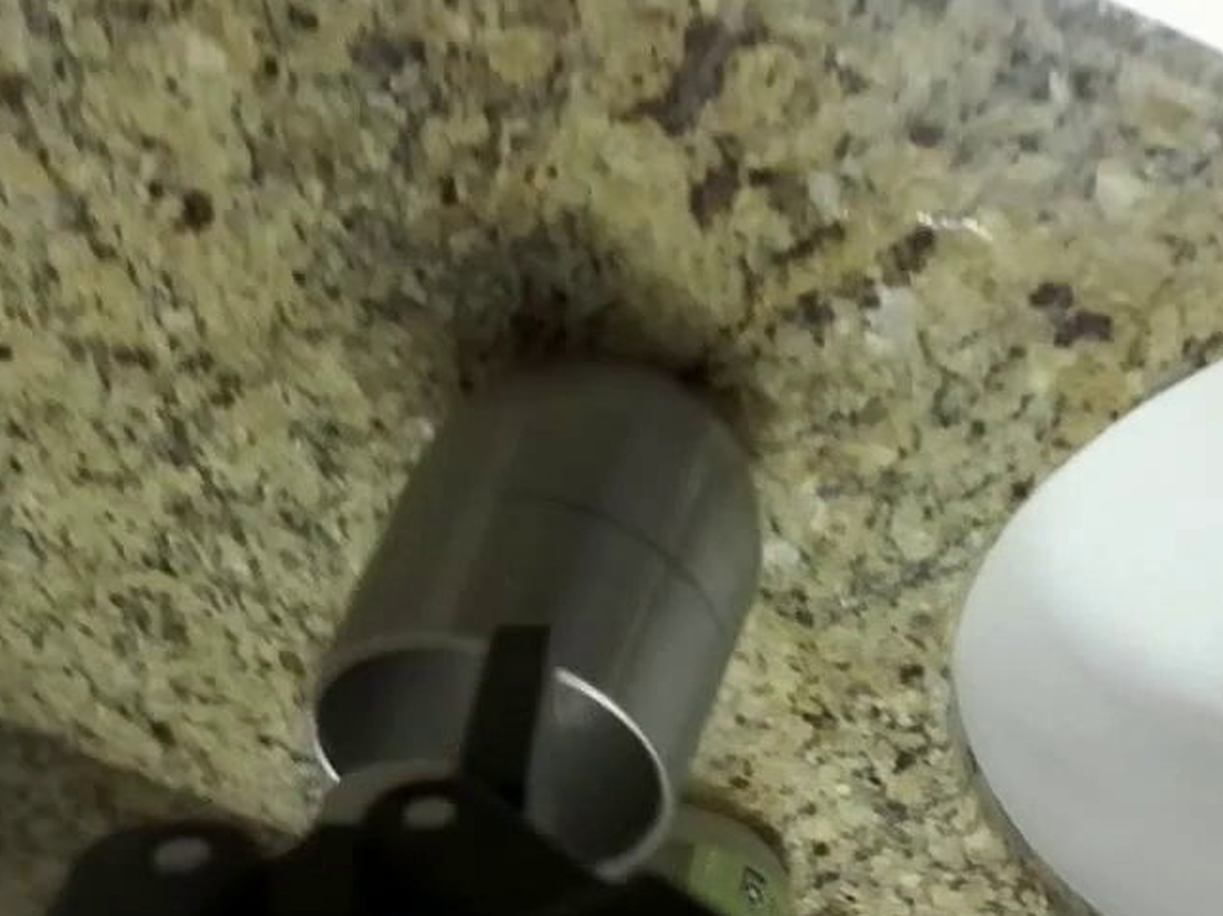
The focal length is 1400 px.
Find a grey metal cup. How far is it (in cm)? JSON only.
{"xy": [574, 526], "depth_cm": 29.3}
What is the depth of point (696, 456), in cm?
32.8
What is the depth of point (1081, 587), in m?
0.383
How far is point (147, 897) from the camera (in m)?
0.101
